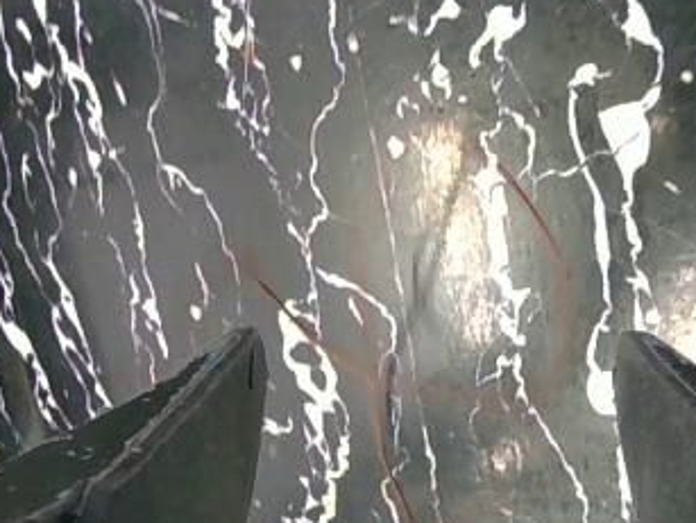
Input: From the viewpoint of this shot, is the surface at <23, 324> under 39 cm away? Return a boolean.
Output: False
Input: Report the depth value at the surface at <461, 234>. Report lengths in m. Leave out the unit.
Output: 0.278
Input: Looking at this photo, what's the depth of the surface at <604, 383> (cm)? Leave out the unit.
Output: 25.8
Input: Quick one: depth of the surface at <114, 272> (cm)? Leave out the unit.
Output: 41.4
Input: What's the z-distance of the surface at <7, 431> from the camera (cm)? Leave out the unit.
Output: 53.3
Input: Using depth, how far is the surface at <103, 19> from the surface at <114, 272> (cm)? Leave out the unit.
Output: 11.3
